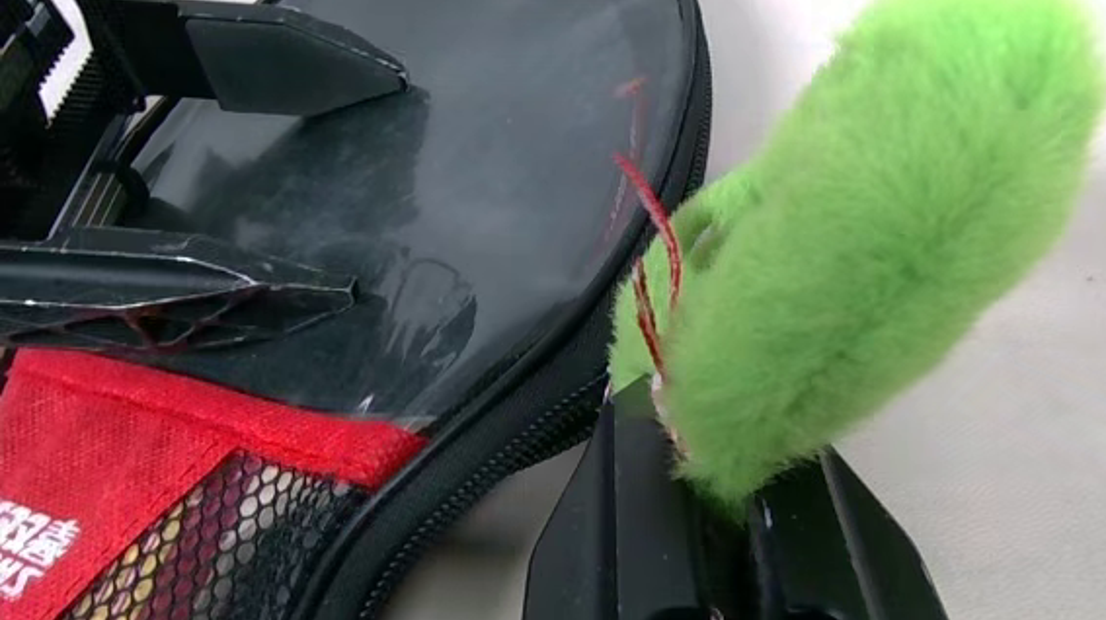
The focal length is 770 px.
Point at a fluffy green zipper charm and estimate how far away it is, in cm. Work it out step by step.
Position in the image: (878, 209)
Endpoints: (673, 434), (1077, 0)
Apparent size = √((1077 − 673)² + (434 − 0)²) = 593 px
Actual size ≈ 4.7 cm
Depth = focal length × actual size ÷ apparent size = 770 × 4.7 ÷ 593 = 6.1 cm
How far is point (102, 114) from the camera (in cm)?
17.5
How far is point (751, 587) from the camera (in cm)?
6.3
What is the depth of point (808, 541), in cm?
6.1
